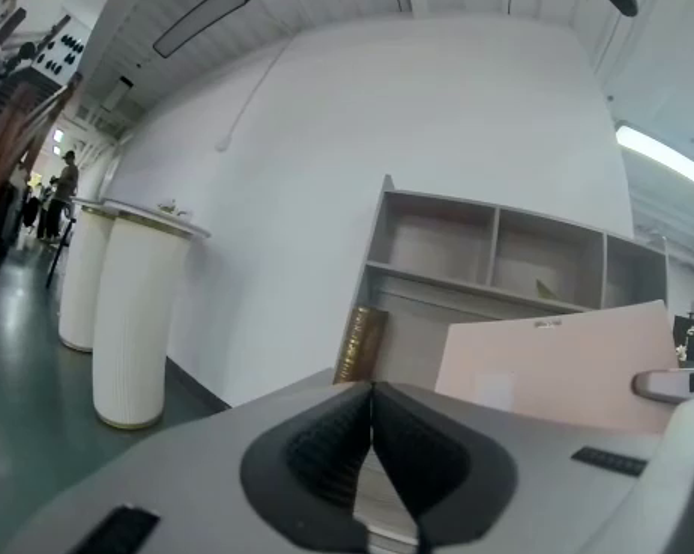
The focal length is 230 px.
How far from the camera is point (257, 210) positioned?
37.70 inches

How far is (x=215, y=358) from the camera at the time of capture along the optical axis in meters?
0.907

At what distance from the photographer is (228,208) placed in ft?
3.400

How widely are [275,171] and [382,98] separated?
586mm

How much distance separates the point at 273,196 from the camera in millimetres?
934

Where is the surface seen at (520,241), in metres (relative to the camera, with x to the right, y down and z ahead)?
(0.506, -0.104, 0.549)

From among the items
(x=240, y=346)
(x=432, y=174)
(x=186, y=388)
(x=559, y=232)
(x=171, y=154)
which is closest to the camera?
(x=559, y=232)

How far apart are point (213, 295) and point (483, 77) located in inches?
61.32

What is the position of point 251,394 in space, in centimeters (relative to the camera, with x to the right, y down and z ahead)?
(-38.3, 46.0, 80.9)

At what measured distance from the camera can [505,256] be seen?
0.561 meters

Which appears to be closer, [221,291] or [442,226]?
[442,226]

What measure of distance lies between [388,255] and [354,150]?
472 mm

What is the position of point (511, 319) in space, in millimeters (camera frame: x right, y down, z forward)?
(451, 120, 525)

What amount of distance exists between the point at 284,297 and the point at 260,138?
0.876m

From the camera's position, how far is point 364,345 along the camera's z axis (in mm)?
544

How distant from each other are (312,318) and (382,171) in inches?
22.81

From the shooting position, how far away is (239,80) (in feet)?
4.499

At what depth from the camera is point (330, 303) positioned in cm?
75.1

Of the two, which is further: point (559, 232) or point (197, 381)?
point (197, 381)

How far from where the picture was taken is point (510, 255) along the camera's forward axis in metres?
0.556

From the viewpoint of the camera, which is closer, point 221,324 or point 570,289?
point 570,289

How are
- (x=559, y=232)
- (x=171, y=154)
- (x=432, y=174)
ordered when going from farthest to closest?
(x=171, y=154), (x=432, y=174), (x=559, y=232)

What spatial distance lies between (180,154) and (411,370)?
2.047 metres
